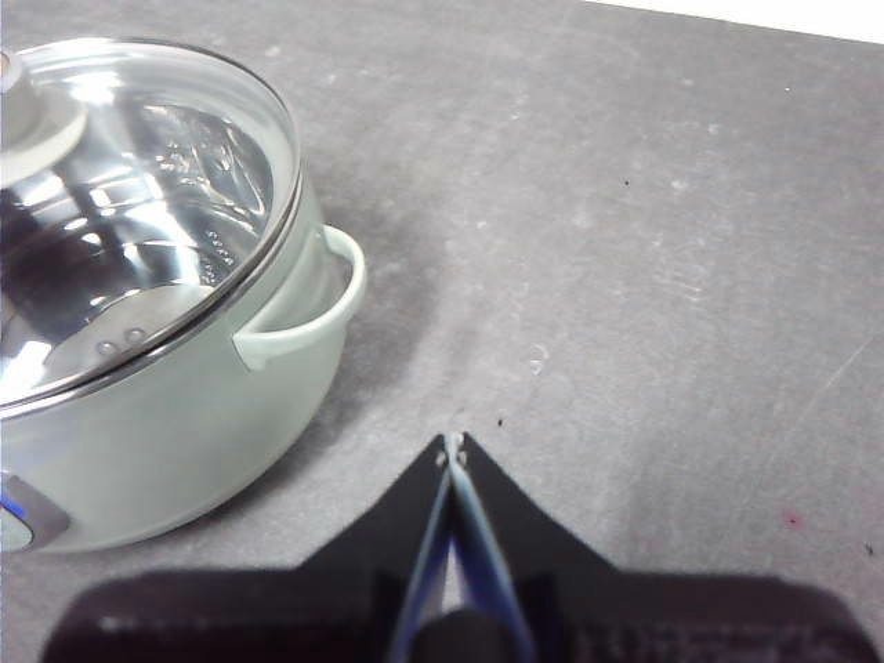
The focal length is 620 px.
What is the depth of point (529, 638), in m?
0.068
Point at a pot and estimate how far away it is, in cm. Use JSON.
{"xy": [185, 213], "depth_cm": 39.3}
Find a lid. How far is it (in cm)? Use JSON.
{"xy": [148, 158], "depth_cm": 37.0}
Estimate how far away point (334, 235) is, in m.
0.285
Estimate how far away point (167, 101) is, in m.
0.349
